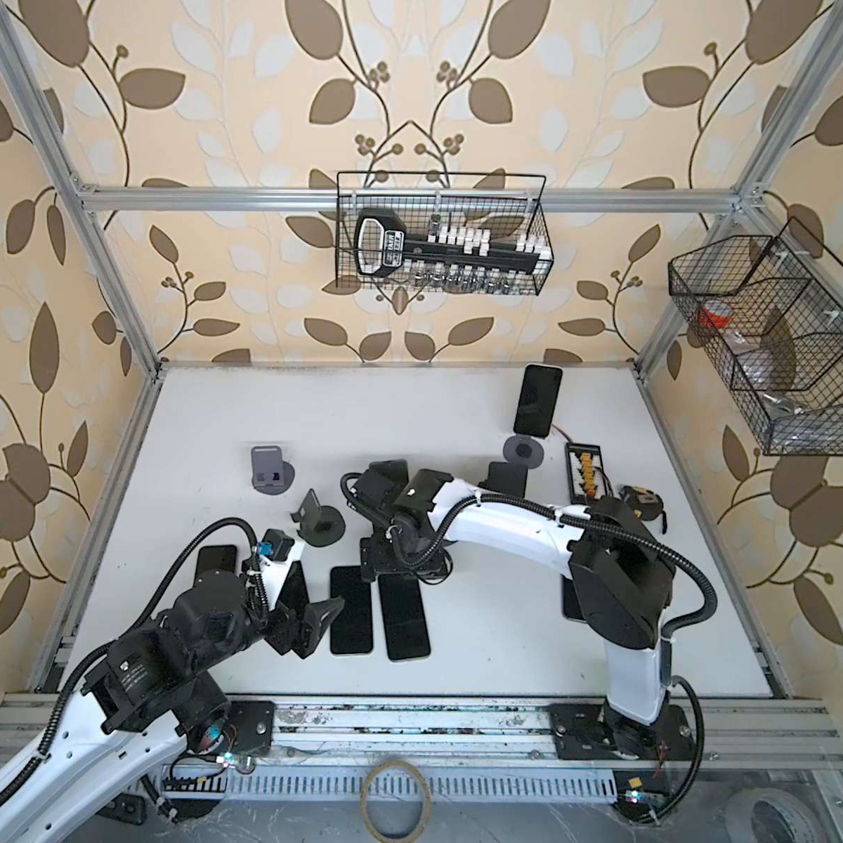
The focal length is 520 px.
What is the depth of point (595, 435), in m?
1.095
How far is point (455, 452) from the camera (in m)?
1.067
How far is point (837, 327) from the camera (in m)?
0.720
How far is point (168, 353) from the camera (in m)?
1.265
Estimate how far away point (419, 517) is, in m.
0.625
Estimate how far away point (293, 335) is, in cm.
120.2
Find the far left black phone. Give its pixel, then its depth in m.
(208, 556), 0.934 m
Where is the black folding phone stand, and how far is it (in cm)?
(503, 477), 91.5 cm
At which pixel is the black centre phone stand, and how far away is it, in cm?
(397, 468), 90.8 cm
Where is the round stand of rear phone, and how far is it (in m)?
(525, 450), 1.074 m
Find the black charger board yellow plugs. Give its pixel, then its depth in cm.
(587, 478), 100.9 cm
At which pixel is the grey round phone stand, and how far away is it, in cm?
(270, 474), 99.0 cm
